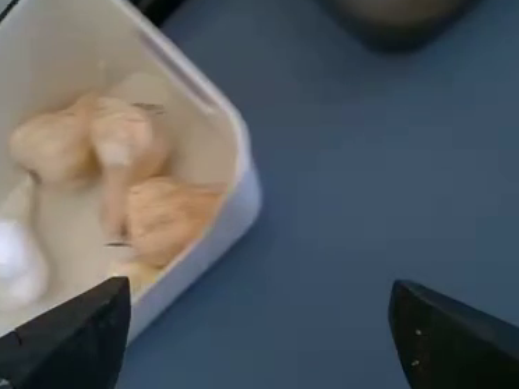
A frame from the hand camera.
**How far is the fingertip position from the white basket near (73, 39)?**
roughly 18.9 cm

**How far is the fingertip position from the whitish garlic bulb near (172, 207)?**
roughly 11.3 cm

